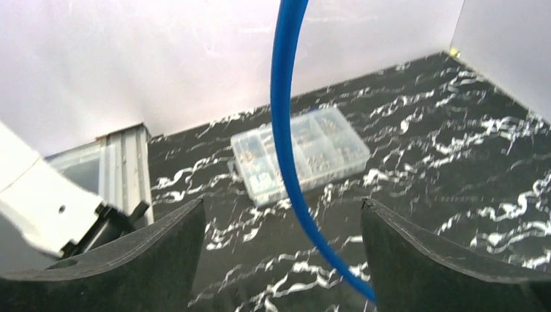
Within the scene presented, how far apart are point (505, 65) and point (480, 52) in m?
0.07

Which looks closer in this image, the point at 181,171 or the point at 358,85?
the point at 181,171

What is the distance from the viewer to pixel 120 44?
0.54 meters

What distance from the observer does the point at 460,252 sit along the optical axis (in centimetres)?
8.4

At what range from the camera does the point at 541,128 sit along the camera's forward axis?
54.7 cm

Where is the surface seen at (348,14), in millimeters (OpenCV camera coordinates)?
(145, -280, 629)

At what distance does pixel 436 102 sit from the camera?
0.62 meters

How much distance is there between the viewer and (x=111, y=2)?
0.50m

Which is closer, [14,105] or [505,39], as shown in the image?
[14,105]

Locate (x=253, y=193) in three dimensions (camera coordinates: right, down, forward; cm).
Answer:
(-3.3, 5.8, 48.8)

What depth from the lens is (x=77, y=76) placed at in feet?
1.83

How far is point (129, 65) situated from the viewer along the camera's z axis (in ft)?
1.87

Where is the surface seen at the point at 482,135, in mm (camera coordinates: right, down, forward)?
(369, -37, 550)

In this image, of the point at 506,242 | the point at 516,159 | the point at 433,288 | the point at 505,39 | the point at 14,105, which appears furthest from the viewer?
the point at 505,39

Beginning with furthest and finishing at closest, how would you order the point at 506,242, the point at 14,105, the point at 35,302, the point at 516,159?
the point at 14,105 → the point at 516,159 → the point at 506,242 → the point at 35,302

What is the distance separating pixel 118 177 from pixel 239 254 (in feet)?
0.94

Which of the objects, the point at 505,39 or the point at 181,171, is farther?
the point at 505,39

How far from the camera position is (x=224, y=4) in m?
0.55

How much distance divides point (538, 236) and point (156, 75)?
660 millimetres

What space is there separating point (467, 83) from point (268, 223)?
1.689 feet

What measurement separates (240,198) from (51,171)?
26.8cm

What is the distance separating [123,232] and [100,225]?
2.8 centimetres

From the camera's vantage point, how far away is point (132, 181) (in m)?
0.57
